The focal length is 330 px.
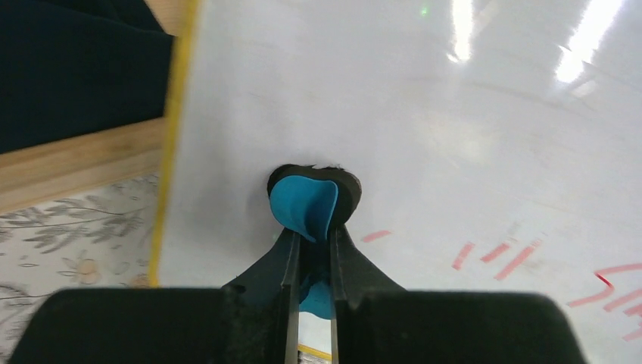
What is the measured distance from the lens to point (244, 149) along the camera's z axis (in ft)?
0.428

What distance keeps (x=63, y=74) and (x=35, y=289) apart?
135 millimetres

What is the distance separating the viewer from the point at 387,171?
130 mm

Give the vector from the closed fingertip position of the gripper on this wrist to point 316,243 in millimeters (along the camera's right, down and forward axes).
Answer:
(0, 2, -28)

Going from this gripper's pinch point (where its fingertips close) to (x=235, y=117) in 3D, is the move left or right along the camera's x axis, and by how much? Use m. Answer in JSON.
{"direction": "left", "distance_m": 0.030}

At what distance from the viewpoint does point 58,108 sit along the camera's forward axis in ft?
0.612

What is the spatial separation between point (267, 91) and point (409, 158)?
0.193 ft

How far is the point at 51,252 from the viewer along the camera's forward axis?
0.212 meters

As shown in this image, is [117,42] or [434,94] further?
[117,42]

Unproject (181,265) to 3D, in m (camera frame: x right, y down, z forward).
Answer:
(-0.074, 0.043, 0.171)

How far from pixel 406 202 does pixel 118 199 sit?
205 mm

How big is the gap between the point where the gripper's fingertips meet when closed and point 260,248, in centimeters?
3.1

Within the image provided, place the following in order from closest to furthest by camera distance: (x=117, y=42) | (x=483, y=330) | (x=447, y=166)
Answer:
(x=483, y=330), (x=447, y=166), (x=117, y=42)

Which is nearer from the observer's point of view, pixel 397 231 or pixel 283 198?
pixel 283 198

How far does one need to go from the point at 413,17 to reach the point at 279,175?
0.073 meters

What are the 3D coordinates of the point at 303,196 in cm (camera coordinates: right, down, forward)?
(-0.7, 0.4, 12.2)

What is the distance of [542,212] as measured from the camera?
13.5cm

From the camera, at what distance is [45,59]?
18.6 cm

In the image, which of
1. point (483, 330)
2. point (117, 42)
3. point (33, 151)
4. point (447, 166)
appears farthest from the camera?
point (117, 42)

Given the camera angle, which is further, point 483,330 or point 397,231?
point 397,231

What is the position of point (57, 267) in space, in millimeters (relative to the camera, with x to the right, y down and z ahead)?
(-174, 54, 211)

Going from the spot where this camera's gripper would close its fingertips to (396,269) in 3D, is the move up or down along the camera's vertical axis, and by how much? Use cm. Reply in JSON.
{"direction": "down", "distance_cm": 2.2}

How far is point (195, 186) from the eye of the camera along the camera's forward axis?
5.66 inches

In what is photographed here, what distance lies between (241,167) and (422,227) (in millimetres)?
82

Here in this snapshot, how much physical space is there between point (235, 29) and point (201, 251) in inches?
4.21

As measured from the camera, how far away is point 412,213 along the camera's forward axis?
14.0 cm

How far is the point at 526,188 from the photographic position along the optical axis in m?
0.129
